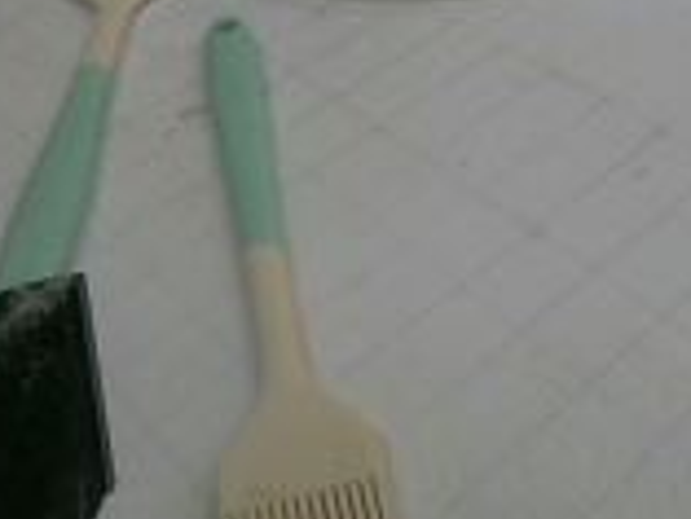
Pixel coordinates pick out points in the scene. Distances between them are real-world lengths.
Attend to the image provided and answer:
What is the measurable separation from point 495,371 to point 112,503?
0.081 m

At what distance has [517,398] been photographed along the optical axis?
0.629 feet

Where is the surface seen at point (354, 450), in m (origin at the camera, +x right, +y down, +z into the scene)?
(0.002, 0.037, 0.184)

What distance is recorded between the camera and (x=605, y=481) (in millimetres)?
175

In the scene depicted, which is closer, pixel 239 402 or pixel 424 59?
pixel 239 402

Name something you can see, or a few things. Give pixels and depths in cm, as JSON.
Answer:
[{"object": "pastry brush", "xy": [288, 406], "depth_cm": 19.4}, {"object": "spatula", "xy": [77, 120], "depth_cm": 27.7}]

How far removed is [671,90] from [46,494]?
0.686 feet

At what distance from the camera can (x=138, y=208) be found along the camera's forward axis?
0.254 m

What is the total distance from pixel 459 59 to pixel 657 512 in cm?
15.0

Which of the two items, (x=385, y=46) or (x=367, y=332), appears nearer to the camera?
(x=367, y=332)

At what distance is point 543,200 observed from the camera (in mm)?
229

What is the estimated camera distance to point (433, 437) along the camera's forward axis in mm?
189

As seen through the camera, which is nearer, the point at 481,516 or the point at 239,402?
the point at 481,516

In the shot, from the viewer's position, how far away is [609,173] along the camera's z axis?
0.755ft

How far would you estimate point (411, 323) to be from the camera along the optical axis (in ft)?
0.690

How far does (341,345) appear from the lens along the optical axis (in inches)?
8.26

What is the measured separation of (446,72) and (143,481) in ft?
0.463

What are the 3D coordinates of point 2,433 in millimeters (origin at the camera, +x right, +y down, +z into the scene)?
(-26, 13, 76)
